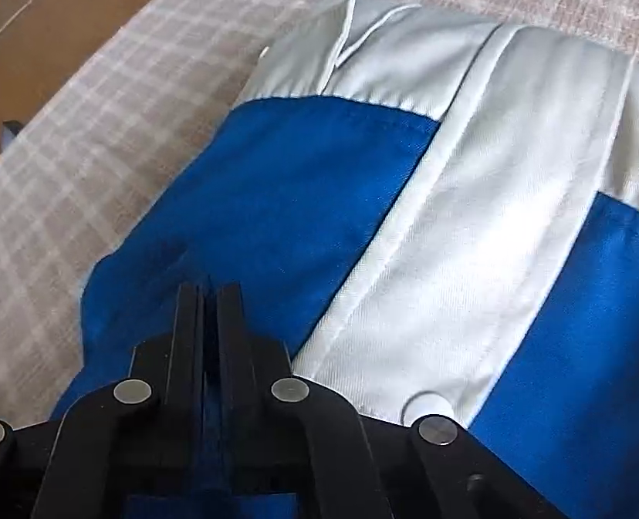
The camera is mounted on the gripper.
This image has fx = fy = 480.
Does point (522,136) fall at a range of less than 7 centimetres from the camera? No
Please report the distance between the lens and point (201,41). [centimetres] About 38.1 centimetres
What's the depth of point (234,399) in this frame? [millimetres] About 81 millimetres
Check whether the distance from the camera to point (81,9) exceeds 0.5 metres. Yes
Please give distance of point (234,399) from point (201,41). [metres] About 0.382 metres
